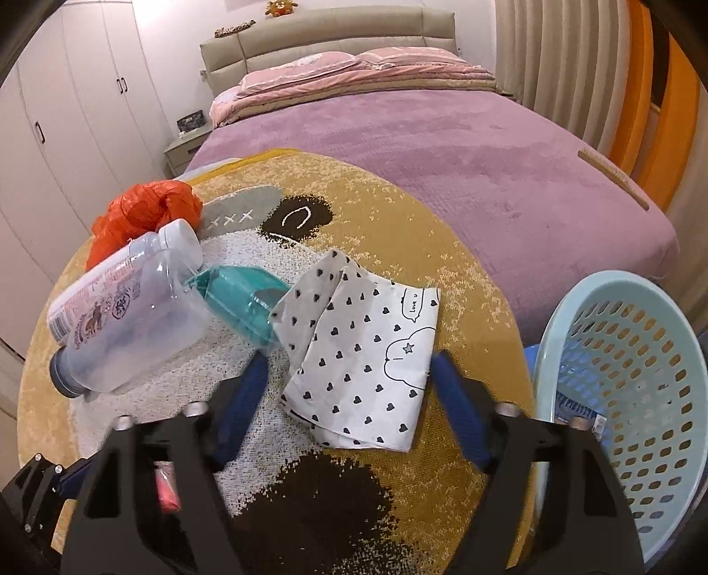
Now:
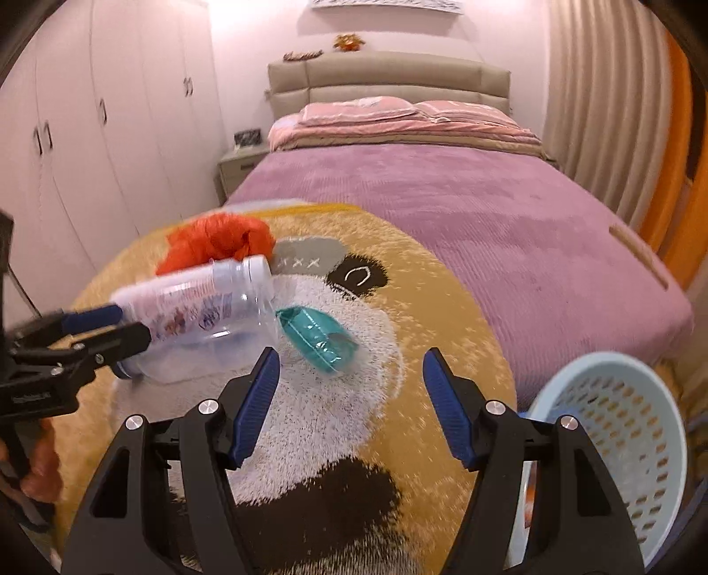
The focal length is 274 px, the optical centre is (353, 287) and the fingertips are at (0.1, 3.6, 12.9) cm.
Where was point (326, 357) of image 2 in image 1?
[256, 324]
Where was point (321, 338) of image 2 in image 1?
[247, 301]
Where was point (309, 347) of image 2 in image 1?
[234, 316]
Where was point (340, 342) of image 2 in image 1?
[274, 300]
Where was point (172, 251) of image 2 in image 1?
[96, 242]
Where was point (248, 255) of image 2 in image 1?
[167, 223]
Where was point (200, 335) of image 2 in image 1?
[119, 326]
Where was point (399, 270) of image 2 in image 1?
[346, 202]
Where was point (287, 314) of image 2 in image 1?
[204, 281]
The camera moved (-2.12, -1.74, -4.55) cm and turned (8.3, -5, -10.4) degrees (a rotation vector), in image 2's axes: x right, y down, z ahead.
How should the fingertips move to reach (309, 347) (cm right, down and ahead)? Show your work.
In image 1: (234, 316)
Lens distortion: too large to triangulate
Estimated depth ≈ 16.3 cm
Right of the camera ≈ -2.7 cm
Down from the camera ≈ 3.7 cm
From the fingertips = (right, down, depth) − fingertips = (-2.7, 3.7, 16.3) − (0.1, 3.6, 12.9) = (-2.8, 0.1, 3.4) cm
Would the fingertips close on that exact spot? no
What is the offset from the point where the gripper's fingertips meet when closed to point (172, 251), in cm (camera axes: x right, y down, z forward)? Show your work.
In image 1: (96, 242)
Lens distortion: too large to triangulate
Estimated depth ≈ 22.2 cm
Right of the camera ≈ -17.7 cm
Down from the camera ≈ -3.5 cm
From the fingertips = (right, down, depth) − fingertips = (-17.7, -3.5, 22.2) − (0.1, 3.6, 12.9) = (-17.8, -7.1, 9.3) cm
Would the fingertips close on that exact spot? no
